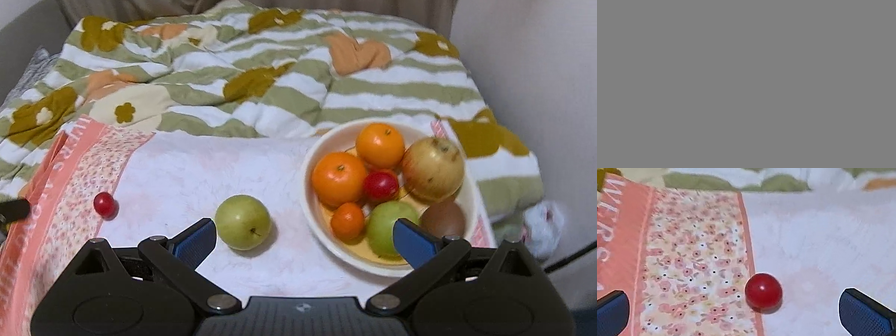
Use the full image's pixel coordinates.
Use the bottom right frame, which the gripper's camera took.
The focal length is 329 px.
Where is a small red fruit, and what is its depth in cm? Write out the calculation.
Position in the image: (763, 292)
Endpoints: (744, 293), (783, 293)
Apparent size = 783 − 744 = 39 px
Actual size ≈ 3.4 cm
Distance = focal length × actual size ÷ apparent size = 329 × 3.4 ÷ 39 = 28.7 cm
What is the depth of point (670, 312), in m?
0.29
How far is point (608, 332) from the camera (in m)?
0.12
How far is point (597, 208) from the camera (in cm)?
35.5
